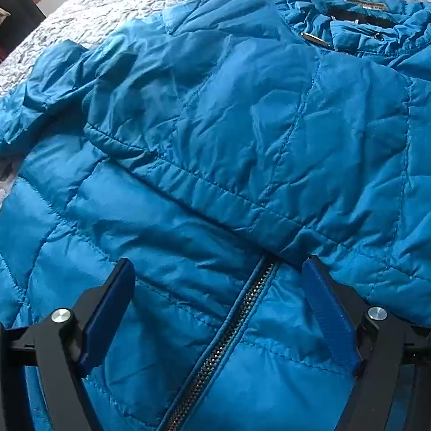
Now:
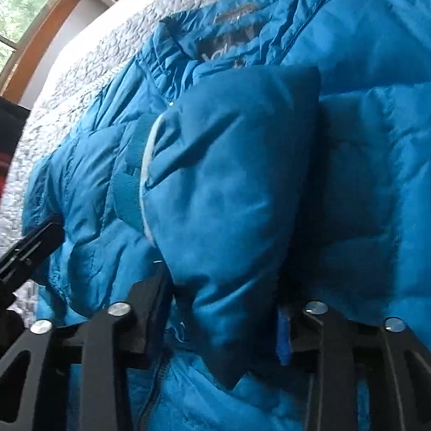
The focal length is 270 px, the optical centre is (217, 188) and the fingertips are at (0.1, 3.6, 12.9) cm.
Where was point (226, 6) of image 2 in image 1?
out of view
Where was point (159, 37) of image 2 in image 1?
out of view
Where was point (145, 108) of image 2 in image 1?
[271, 27]
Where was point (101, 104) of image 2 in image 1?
[198, 7]
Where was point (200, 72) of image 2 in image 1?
[342, 25]
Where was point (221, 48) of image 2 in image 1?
[352, 20]
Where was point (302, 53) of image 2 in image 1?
out of view
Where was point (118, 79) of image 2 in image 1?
out of view
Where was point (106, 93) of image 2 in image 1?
[206, 1]
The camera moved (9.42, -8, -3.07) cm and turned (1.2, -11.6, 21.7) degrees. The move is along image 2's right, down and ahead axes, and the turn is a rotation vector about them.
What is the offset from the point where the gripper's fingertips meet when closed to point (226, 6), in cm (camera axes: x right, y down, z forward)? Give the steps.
In image 1: out of view, so can't triangulate
Estimated depth: about 21.3 cm
Right of the camera: about 0.9 cm
Down from the camera: about -17.2 cm
Offset = (right, down, depth) - fingertips = (0.9, -17.2, 21.3) - (0.1, 3.6, 12.9) = (0.8, -20.8, 8.4) cm
If I closed now, would that point be between the fingertips? no
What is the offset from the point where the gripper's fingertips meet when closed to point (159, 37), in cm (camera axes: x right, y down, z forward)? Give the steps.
In image 1: out of view, so can't triangulate
Estimated depth: about 23.9 cm
Right of the camera: about -5.8 cm
Down from the camera: about -15.3 cm
Offset = (right, down, depth) - fingertips = (-5.8, -15.3, 23.9) - (0.1, 3.6, 12.9) = (-5.9, -18.9, 11.0) cm
If I closed now, would that point be between the fingertips? no
